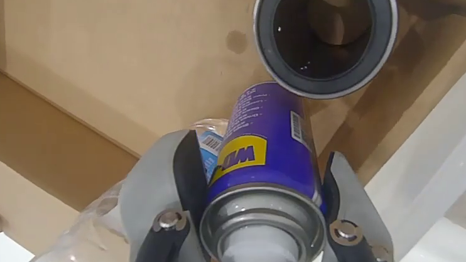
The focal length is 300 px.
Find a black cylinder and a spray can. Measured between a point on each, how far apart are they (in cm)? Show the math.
Black cylinder: pixel (325, 11), depth ~ 16.1 cm
Spray can: pixel (263, 227), depth ~ 9.7 cm
Gap in the image plane ~ 10.7 cm
Depth gap = 16.1 - 9.7 = 6.4 cm
Straight-line distance = sqrt(gap in the image plane**2 + depth gap**2) = sqrt(10.7**2 + 6.4**2) = 12.5 cm
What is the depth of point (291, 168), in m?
0.107
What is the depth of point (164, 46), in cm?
20.1
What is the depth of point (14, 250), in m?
0.435
